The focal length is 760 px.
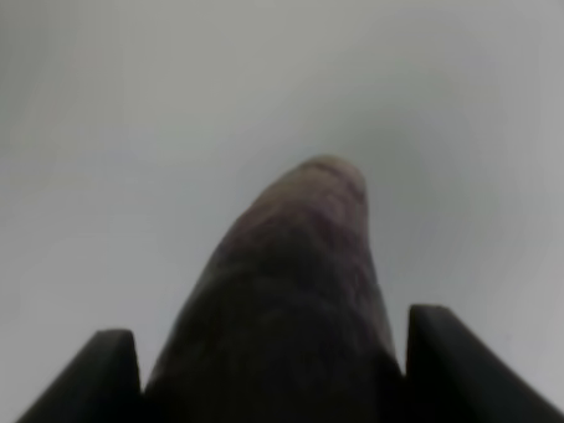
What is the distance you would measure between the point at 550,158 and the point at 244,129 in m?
0.175

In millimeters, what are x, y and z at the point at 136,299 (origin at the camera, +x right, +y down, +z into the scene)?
(-77, 46, 408)

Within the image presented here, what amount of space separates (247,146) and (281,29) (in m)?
0.085

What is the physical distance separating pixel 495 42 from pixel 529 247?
0.133 metres

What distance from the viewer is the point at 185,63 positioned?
469 millimetres

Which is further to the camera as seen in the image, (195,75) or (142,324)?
(195,75)

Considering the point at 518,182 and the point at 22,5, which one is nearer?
the point at 518,182

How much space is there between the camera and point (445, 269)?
0.399 m

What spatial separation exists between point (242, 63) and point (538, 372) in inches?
9.64

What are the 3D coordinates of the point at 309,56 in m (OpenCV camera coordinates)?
(0.017, -0.095, 0.463)

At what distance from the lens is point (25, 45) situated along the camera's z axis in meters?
0.485

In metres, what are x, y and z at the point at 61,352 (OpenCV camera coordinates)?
(-0.112, 0.072, 0.400)

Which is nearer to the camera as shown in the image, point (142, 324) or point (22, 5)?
point (142, 324)

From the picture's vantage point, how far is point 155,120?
454 millimetres

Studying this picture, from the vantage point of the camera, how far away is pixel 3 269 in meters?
0.423

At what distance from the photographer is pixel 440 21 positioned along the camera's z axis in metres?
0.464

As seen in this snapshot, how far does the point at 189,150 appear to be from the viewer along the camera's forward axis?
44.4 centimetres

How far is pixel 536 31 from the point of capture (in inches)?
17.86

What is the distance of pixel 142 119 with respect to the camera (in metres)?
0.455

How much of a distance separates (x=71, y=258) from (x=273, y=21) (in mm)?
189

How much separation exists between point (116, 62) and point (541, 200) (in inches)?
10.44
